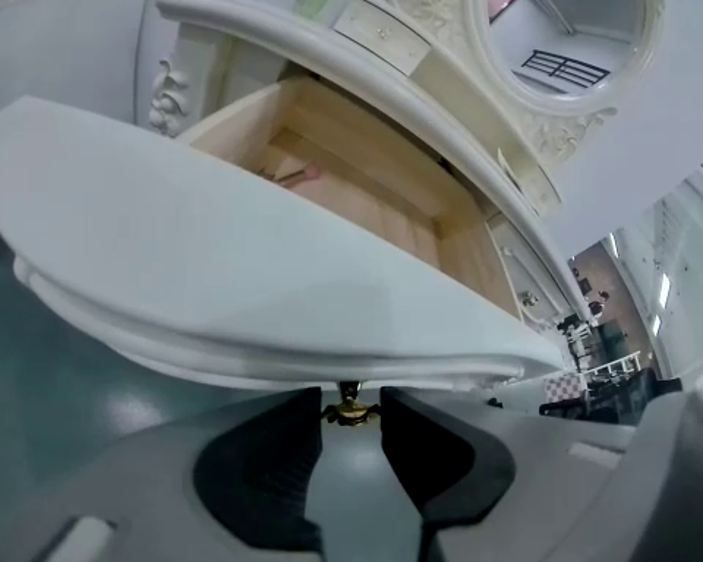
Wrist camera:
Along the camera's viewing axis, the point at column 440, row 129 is 0.18 metres out.
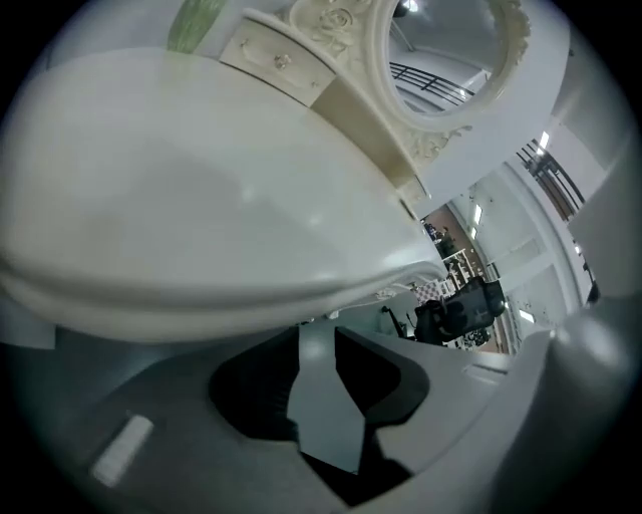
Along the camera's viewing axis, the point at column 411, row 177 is 0.42 metres out.
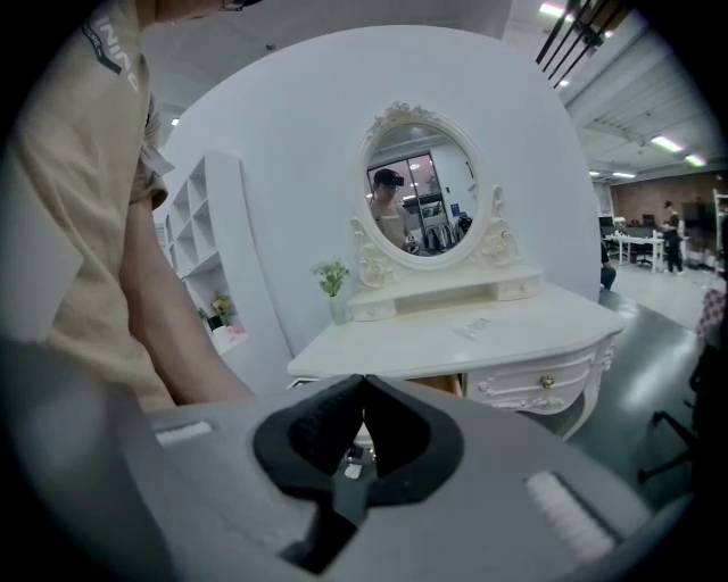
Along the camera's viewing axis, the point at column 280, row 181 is 0.81 metres out.
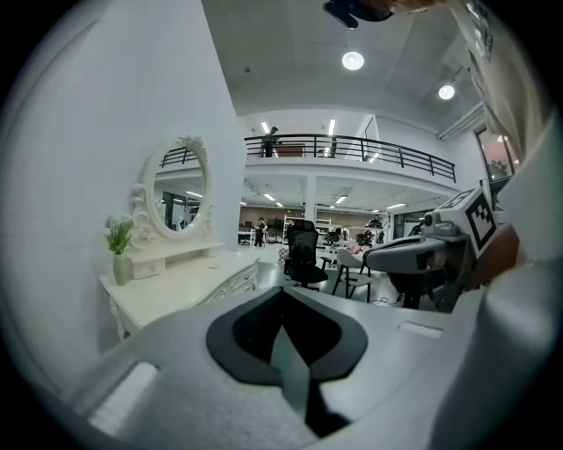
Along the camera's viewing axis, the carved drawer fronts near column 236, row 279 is 0.78 metres out.
